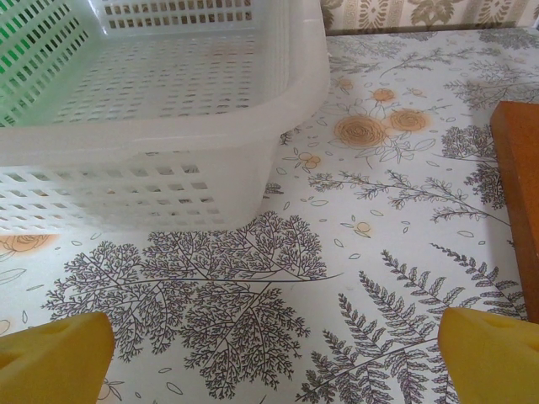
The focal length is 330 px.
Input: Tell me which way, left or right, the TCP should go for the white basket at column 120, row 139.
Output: Left
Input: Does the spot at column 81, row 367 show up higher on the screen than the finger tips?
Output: No
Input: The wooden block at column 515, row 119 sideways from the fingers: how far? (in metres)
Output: 0.171m to the right
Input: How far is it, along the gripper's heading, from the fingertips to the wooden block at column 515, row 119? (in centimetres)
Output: Around 16.0cm
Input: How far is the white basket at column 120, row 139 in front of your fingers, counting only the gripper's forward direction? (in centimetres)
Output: Around 2.8cm
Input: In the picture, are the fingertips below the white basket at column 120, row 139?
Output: Yes
